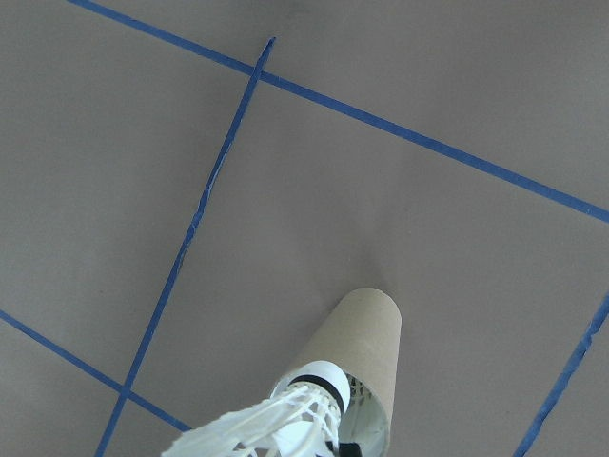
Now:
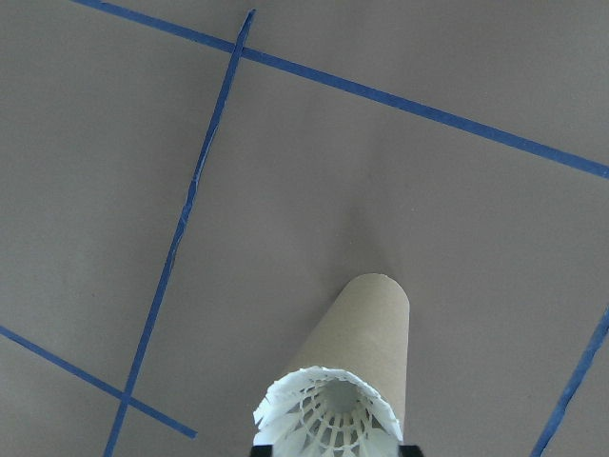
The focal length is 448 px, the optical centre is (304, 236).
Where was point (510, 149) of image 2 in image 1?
[503, 182]
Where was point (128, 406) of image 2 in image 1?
[127, 399]
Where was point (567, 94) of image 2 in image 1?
[558, 136]
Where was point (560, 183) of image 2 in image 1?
[547, 217]
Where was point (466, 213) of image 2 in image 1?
[459, 239]
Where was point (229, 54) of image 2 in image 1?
[248, 76]
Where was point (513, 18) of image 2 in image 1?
[513, 63]
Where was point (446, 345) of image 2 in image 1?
[433, 360]
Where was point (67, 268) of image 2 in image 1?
[78, 264]
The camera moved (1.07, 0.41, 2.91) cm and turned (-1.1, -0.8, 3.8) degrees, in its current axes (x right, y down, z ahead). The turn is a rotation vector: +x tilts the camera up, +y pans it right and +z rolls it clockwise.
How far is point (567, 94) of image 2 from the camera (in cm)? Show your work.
Match in image 1: (558, 136)
Lens distortion: small
Corrected for the turn = (558, 136) rotated by (1.1, 0.8, -3.8) degrees = (560, 109)
Parallax in y = 109 − 94 = 15 px
Pixels from centre = 109 − 236 = -127 px
Depth = (focal length × move down − pixels from centre × move ahead) ÷ parallax = (448 × 0.41 − (-127) × 2.91) ÷ 15 = (183.68 − (-369.57)) ÷ 15 = 553.25 ÷ 15 = 36.9 cm
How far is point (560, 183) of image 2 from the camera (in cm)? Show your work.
Match in image 1: (547, 217)
Lens distortion: small
Corrected for the turn = (547, 217) rotated by (1.1, 0.8, -3.8) degrees = (553, 192)
Parallax in y = 192 − 183 = 9 px, too small to triangulate
Depth by eye ≈ 37.6 cm
